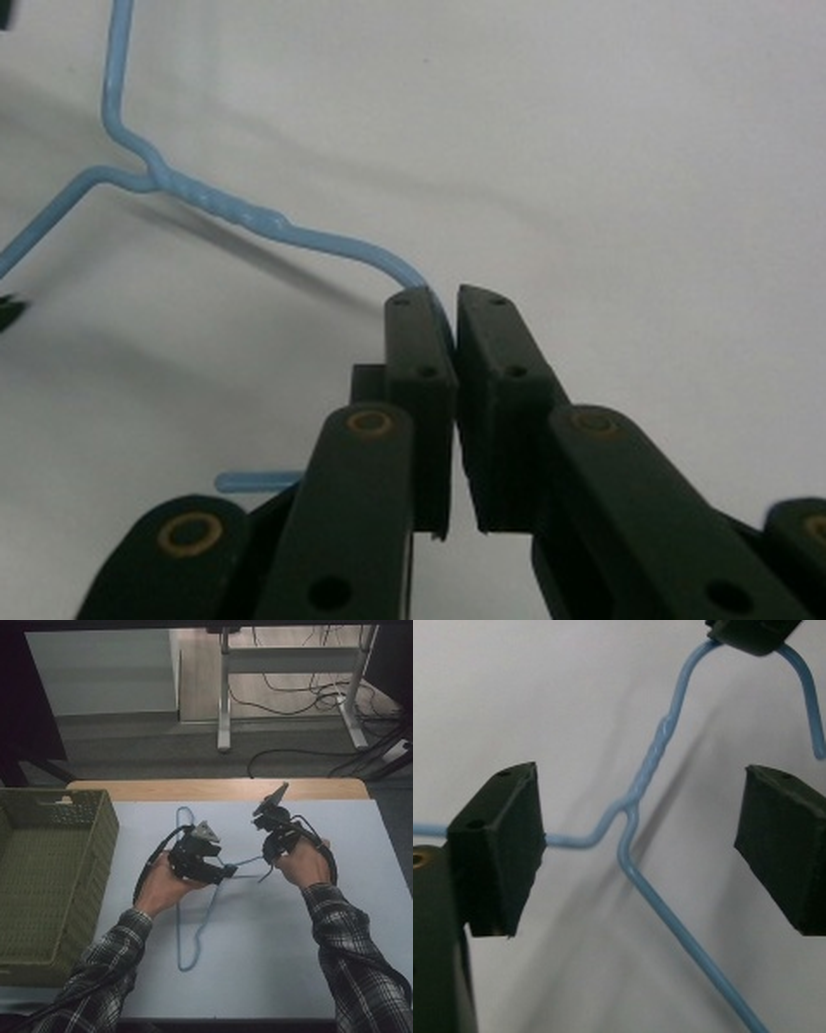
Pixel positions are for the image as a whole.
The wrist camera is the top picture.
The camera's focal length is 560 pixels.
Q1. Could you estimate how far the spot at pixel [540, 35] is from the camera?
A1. approx. 16.1 centimetres

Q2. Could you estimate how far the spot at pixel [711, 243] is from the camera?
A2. approx. 16.4 centimetres

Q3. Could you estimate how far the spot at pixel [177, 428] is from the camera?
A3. approx. 16.1 centimetres

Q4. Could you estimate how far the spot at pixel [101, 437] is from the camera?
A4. approx. 16.0 centimetres

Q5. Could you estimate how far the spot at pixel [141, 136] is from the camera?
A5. approx. 15.7 centimetres

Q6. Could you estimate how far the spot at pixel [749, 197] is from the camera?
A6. approx. 16.5 centimetres

